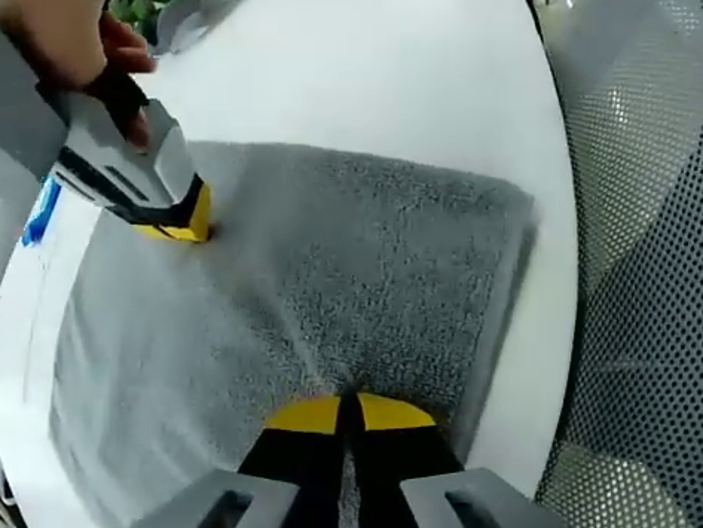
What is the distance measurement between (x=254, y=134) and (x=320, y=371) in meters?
0.164

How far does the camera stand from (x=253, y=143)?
0.193 meters

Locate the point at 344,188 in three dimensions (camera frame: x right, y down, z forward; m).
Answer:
(-0.004, -0.037, 0.151)

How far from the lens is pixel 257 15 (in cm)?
30.7

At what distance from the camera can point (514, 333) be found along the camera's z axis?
0.367 feet

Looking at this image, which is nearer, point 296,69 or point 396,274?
point 396,274

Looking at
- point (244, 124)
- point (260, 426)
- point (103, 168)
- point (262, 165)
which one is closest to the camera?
point (103, 168)

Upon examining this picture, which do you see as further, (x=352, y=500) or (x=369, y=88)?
(x=369, y=88)

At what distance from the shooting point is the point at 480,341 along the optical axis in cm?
11.3

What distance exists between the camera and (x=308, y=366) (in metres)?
0.127

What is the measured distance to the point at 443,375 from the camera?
0.111m

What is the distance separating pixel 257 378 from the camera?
13.2cm

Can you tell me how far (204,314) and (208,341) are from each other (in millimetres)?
16

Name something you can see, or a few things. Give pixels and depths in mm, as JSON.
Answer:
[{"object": "white table", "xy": [388, 40], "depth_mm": 196}]

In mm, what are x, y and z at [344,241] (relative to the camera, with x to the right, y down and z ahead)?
(-3, -10, 141)

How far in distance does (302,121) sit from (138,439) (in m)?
0.239

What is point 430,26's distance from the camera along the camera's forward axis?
0.624 ft

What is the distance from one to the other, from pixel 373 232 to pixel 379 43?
16.6 centimetres
